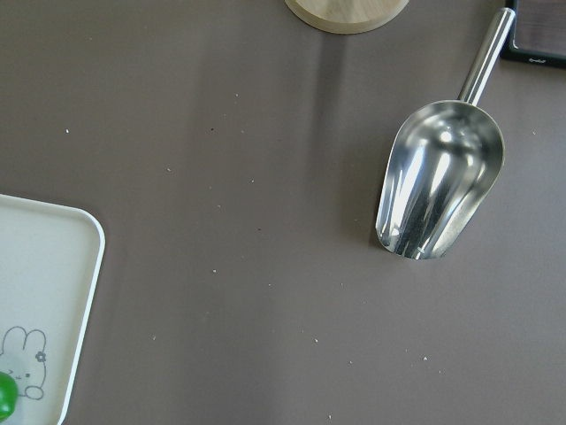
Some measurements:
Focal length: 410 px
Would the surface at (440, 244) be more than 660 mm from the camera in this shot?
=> No
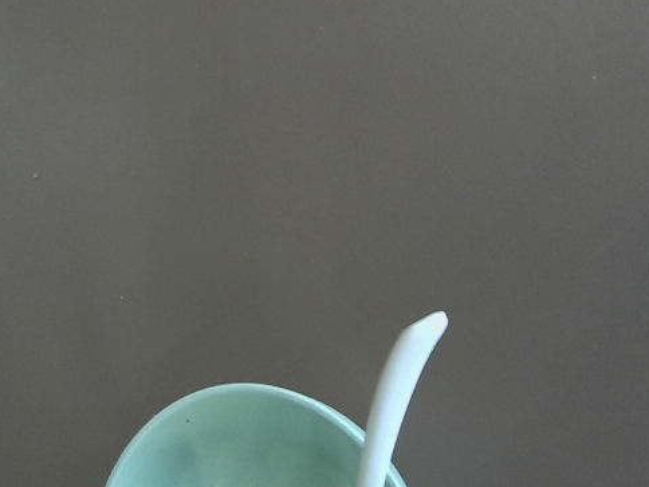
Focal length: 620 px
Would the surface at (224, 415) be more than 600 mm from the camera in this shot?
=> No
